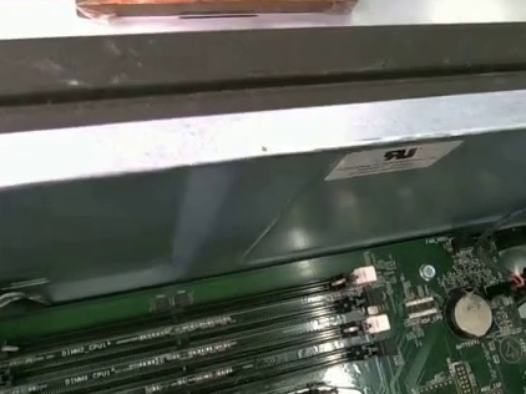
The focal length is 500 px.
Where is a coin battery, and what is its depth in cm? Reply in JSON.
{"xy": [468, 312], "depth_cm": 22.7}
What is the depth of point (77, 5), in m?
0.241
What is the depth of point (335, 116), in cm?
6.8
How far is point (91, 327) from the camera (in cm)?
19.0
